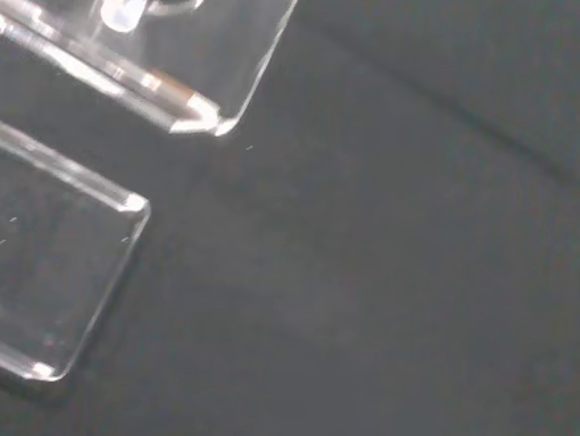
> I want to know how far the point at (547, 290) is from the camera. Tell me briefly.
Roughly 0.492 meters.
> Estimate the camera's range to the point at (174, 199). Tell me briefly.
The camera is 0.403 meters from the point at (174, 199).
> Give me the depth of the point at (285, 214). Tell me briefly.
Looks like 0.429 meters.
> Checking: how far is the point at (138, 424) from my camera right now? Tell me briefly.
0.345 meters.
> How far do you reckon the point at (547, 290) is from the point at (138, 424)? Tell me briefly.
I'd say 0.269 meters.
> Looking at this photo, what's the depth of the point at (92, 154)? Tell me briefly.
Approximately 0.393 meters.
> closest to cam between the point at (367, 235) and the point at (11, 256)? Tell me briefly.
The point at (11, 256) is closer to the camera.
